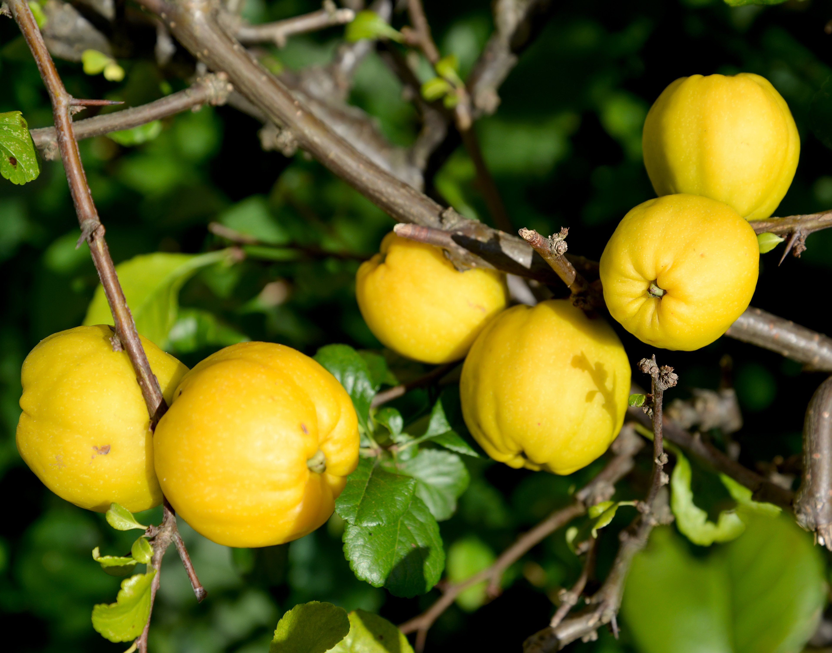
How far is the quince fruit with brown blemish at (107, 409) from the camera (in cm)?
45.4
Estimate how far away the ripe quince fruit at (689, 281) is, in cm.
44.1
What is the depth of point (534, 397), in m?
0.463
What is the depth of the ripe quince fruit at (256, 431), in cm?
44.5
